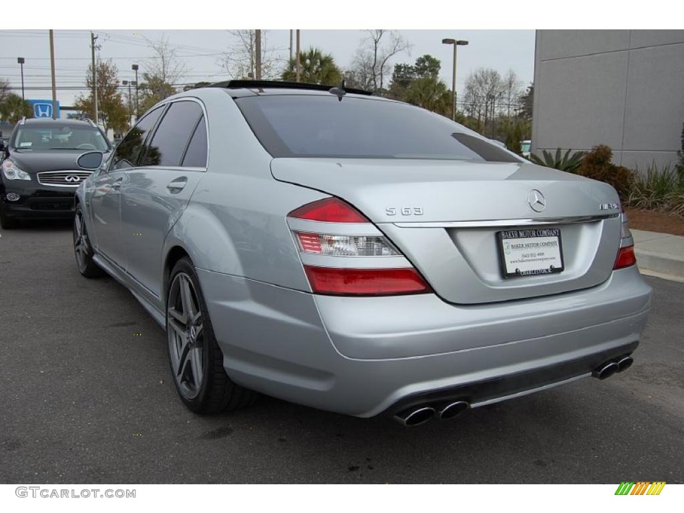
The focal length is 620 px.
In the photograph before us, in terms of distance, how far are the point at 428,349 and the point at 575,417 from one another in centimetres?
140

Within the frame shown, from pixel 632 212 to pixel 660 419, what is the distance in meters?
8.01

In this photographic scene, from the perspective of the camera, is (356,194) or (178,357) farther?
(178,357)

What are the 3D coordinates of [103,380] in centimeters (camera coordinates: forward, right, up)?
(344, -133, -69)

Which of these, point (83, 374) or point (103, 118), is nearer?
point (83, 374)

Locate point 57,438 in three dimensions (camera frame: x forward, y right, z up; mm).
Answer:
(2744, -1266, -811)

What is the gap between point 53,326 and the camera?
175 inches

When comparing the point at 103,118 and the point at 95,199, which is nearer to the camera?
the point at 95,199

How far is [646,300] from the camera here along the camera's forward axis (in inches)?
107

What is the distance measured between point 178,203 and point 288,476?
146 cm

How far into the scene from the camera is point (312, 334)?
216 centimetres

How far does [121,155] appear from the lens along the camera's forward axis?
4641 mm

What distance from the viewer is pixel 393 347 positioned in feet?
6.80

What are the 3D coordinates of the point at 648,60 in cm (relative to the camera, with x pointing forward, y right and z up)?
(1177, 585, 375)

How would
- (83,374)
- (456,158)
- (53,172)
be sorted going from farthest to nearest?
(53,172), (83,374), (456,158)

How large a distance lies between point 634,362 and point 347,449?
2220 mm

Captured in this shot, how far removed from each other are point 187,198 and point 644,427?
8.15 ft

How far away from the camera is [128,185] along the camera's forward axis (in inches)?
158

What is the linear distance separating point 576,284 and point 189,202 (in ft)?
5.90

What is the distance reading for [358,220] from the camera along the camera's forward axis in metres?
2.15

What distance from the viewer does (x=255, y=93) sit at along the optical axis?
10.6 feet

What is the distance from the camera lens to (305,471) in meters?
2.50

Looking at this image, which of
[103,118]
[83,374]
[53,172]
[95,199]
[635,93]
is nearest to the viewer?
[83,374]
